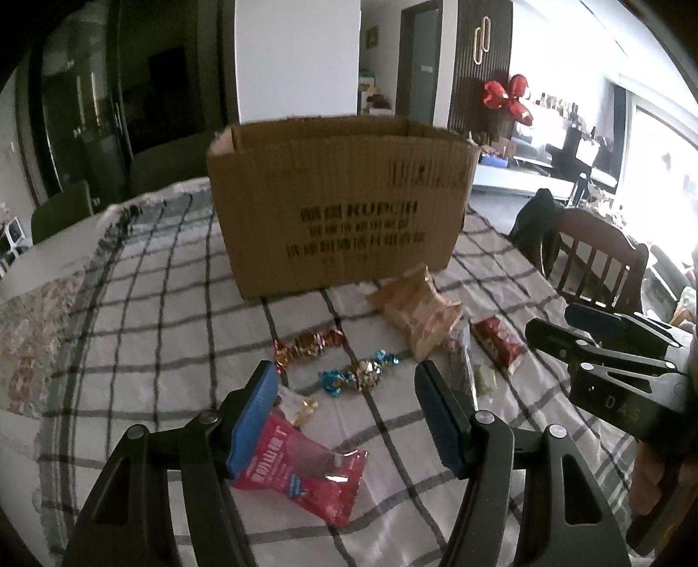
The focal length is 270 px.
Query: Please report the distance between the lens and the open cardboard box @ 340,210. In cm, please. Round it. Write numbers in words.
Result: twenty-one centimetres
Query: Measure how far the small green sweet @ 485,378 and the red-gold candy @ 308,343 are from each other. In cm, please. Round it. Write numbers in words.
Result: fifteen centimetres
Query: What's the z-distance of the red-gold candy @ 308,343 from the camera (cm)? Round it. Write numbers in words.
Result: twenty-one centimetres
Query: What's the 3D distance the dark packet @ 460,360 to the red packet @ 500,343 (cm)? Round it. Write numbers in words.
Result: five centimetres
Query: Which is nearest the camera out of the spot at pixel 522,437 and the small green sweet @ 485,378?
Result: the spot at pixel 522,437
